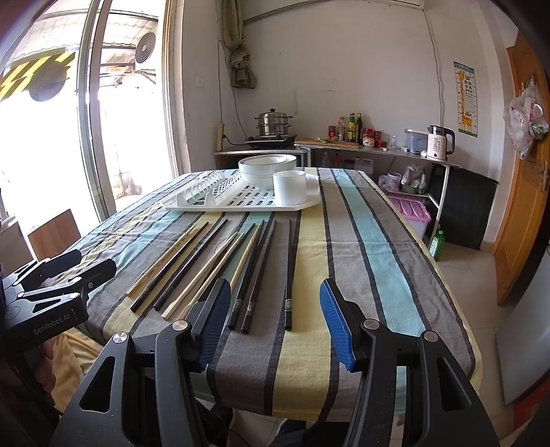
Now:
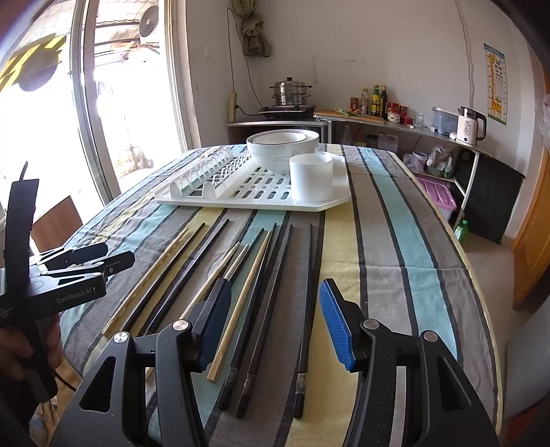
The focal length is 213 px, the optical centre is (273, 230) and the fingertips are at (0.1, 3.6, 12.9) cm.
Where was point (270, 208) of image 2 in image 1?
[259, 210]
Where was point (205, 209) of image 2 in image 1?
[207, 213]
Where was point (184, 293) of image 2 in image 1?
[197, 264]
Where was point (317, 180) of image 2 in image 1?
[295, 188]
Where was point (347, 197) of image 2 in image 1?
[318, 200]
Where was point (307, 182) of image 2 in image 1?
[286, 190]
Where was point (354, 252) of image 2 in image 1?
[323, 234]
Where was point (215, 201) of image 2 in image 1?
[216, 207]
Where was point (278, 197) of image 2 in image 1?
[265, 204]
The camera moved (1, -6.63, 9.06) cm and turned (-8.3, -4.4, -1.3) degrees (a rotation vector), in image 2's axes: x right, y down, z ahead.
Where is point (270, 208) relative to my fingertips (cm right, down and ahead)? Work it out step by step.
Same point in image 1: (259, 210)
Lens distortion: small
With the camera's turn undone = (259, 210) rotated by (8.3, 4.4, 1.3) degrees = (276, 178)
Shift in y = 178 - 208 = -30 px
Pixels from centre = 178 - 230 = -52 px
Depth = (focal length * move down - pixels from centre * move ahead) / shift = (213 * (-6.63) - (-52) * 9.06) / (-30) = (-1412.19 - (-471.12)) / (-30) = -941.07 / (-30) = 31.4 cm
Right of the camera = (x - centre x) * depth / focal length = (270 - 273) * 31.4 / 213 = -0.4 cm
Down from the camera = (y - centre y) * depth / focal length = (208 - 230) * 31.4 / 213 = -3.2 cm
From the fingertips = (right, down, depth) - fingertips = (-0.4, -3.2, 31.4) - (0.1, 3.6, 12.9) = (-0.5, -6.8, 18.5) cm
Would closing now pinch that exact spot? no
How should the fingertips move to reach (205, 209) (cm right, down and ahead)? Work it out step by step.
Same point in image 1: (207, 213)
Lens distortion: small
With the camera's turn undone = (207, 213) rotated by (8.3, 4.4, 1.3) degrees = (224, 181)
Shift in y = 181 - 209 = -28 px
Pixels from centre = 181 - 230 = -49 px
Depth = (focal length * move down - pixels from centre * move ahead) / shift = (213 * (-6.63) - (-49) * 9.06) / (-28) = (-1412.19 - (-443.94)) / (-28) = -968.25 / (-28) = 34.6 cm
Right of the camera: about -11.6 cm
Down from the camera: about -3.5 cm
From the fingertips = (right, down, depth) - fingertips = (-11.6, -3.5, 34.6) - (0.1, 3.6, 12.9) = (-11.7, -7.1, 21.7) cm
Would closing now pinch that exact spot? no
